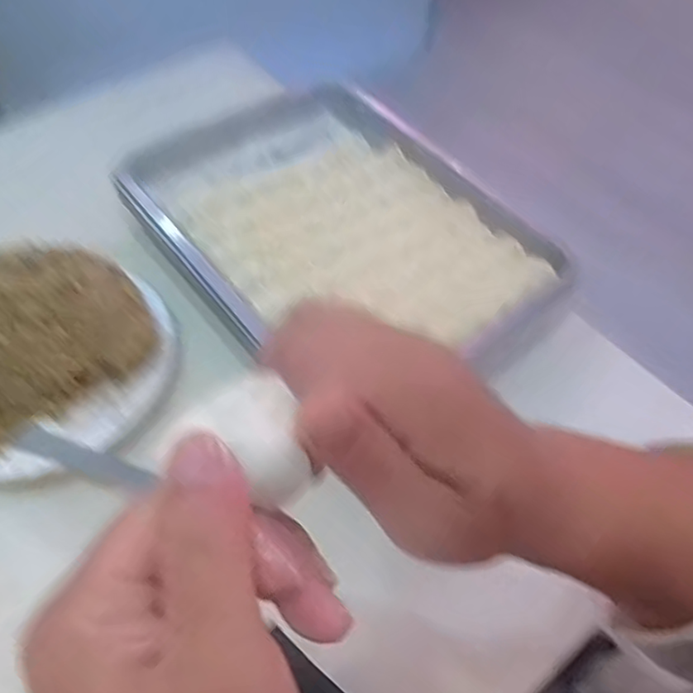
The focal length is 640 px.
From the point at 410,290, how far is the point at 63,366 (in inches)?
11.63

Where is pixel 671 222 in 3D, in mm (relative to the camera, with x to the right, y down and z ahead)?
(907, -346, 1801)

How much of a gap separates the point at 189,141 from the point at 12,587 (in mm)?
471

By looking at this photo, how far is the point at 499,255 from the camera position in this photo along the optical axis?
22.87 inches

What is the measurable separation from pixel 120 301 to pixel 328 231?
202 millimetres

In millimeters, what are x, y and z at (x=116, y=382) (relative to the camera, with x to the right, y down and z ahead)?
(-191, 30, 534)

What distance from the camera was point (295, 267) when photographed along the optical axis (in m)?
0.59

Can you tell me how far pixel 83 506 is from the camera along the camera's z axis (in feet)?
1.60

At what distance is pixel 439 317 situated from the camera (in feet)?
1.81

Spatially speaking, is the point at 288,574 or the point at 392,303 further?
the point at 392,303

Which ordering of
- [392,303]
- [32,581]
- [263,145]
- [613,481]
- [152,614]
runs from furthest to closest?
[263,145]
[392,303]
[32,581]
[613,481]
[152,614]

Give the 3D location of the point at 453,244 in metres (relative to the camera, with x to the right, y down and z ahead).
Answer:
(0.099, -0.094, 0.596)

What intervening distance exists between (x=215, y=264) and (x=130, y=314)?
3.60 inches

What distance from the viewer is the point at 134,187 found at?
61.1 cm

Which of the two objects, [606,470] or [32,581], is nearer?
[606,470]

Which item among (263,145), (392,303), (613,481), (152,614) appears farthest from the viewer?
(263,145)

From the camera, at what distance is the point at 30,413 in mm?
511

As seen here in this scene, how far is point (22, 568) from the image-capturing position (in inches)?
18.20

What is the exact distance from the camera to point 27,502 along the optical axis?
0.48 meters

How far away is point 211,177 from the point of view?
0.67 metres

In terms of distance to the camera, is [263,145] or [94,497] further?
[263,145]

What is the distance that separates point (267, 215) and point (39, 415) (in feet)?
0.88

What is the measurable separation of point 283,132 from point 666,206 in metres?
1.46
